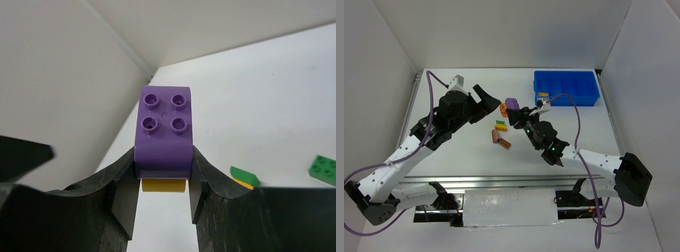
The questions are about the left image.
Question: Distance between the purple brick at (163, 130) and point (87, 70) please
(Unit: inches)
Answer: Around 28.2 in.

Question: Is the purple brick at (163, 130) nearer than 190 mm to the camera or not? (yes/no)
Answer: Yes.

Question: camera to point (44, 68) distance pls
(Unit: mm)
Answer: Around 634 mm.

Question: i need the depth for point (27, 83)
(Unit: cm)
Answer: Around 60.2 cm.

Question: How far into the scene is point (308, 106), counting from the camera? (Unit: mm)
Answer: Around 396 mm.

